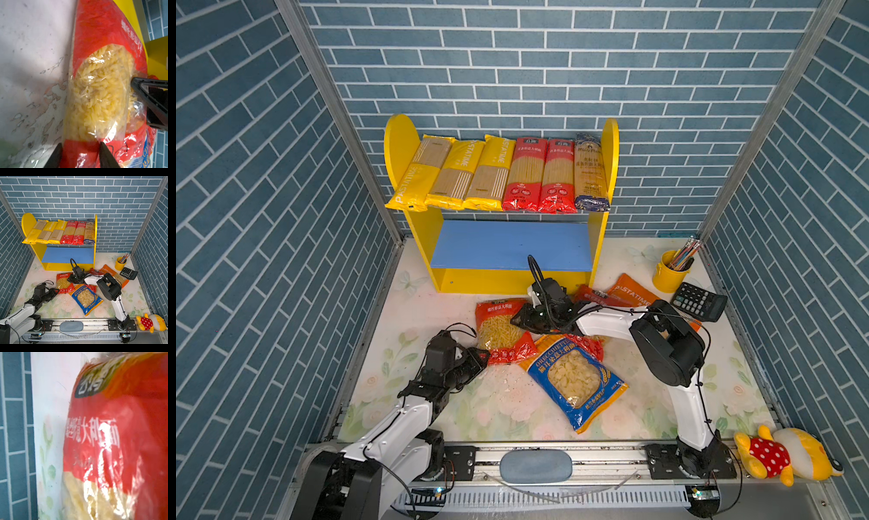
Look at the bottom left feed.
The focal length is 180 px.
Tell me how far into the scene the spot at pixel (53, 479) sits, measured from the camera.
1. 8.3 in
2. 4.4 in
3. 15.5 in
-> 3.
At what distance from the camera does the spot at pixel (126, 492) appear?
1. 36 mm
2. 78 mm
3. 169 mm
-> 2.
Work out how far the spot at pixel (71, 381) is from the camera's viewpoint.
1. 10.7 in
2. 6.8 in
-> 1.
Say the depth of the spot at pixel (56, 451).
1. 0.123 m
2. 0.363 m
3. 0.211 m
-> 2.
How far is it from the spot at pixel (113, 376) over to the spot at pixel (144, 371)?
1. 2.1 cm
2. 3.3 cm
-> 1.
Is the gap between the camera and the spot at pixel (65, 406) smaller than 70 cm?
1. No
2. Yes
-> 2.
